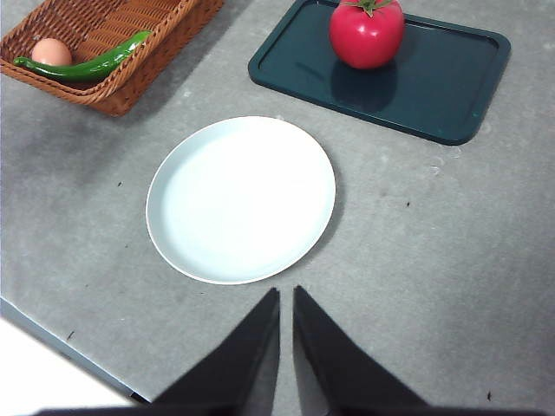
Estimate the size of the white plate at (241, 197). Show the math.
Physical size: about 18.6 cm
Edge pixels: (153, 243), (327, 157)
Apparent size = sqrt((327 - 153)^2 + (243 - 157)^2) = 194 px
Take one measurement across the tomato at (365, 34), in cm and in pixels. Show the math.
Physical size: about 7.4 cm
Edge pixels: (329, 34), (401, 34)
Apparent size = 401 - 329 = 72 px
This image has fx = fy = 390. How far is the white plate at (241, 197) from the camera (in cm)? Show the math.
Distance from the camera = focal length * physical size / apparent size = 390 * 18.6 / 194 = 37.4 cm
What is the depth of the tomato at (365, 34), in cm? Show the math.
Distance from the camera = focal length * physical size / apparent size = 390 * 7.4 / 72 = 40.1 cm
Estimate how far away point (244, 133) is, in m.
0.423
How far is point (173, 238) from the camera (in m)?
0.374
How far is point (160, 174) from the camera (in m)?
0.402
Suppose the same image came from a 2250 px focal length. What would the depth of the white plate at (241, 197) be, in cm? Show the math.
Distance from the camera = focal length * physical size / apparent size = 2250 * 18.6 / 194 = 215.7 cm
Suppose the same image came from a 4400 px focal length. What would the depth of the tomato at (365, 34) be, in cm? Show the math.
Distance from the camera = focal length * physical size / apparent size = 4400 * 7.4 / 72 = 452.2 cm
